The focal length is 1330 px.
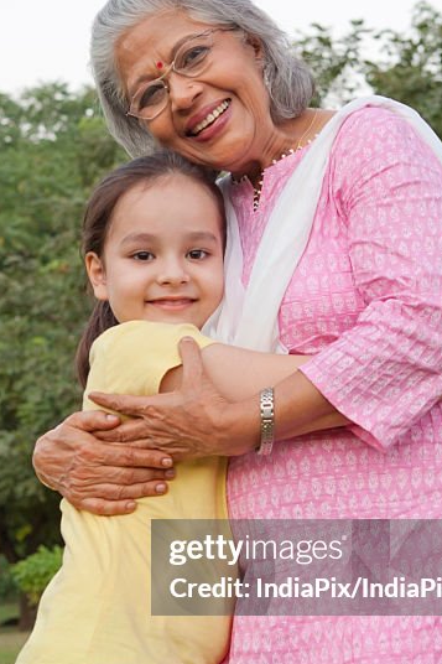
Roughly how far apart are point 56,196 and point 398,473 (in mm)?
16568

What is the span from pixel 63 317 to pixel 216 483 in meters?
14.7

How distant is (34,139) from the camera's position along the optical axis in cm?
2499

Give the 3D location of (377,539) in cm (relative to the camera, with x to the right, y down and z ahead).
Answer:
(27, 36, 230)

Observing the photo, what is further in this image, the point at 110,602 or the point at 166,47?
the point at 166,47

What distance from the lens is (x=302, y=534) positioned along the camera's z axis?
2295 millimetres

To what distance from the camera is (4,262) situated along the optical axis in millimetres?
20334

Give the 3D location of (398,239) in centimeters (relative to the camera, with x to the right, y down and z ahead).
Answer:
(29, -15, 220)

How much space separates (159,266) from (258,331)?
22 cm

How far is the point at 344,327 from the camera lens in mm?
2295

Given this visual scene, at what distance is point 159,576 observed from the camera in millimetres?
2165

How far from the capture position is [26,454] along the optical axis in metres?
16.1

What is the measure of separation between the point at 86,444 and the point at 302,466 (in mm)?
378

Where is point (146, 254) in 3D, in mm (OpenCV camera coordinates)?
(-135, -141, 2425)

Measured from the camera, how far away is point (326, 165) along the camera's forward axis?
2.40 meters

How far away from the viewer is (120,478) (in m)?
2.21

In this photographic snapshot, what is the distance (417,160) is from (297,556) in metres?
0.72

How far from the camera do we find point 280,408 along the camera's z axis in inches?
84.2

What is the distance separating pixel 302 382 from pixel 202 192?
1.67 feet
